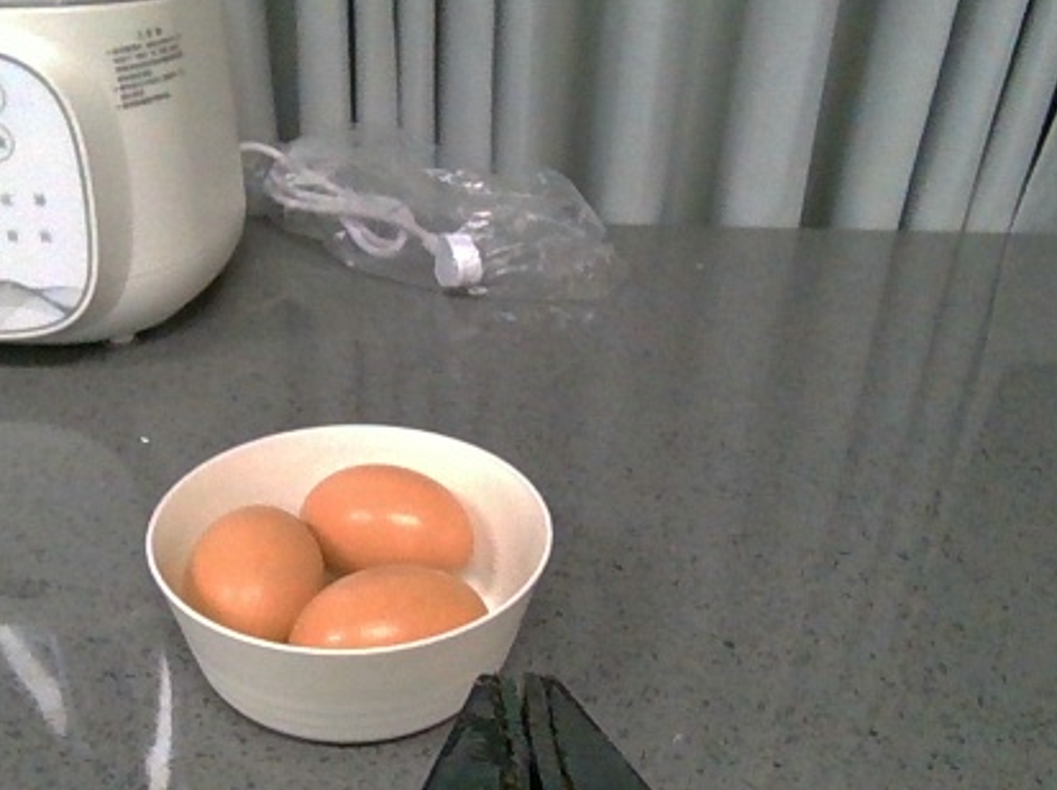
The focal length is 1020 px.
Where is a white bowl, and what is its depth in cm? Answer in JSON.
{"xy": [392, 691], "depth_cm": 26.8}
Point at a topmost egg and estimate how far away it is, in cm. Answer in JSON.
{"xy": [374, 512], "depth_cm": 32.2}
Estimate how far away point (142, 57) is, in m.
0.46
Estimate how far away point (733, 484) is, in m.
0.42
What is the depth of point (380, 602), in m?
0.28
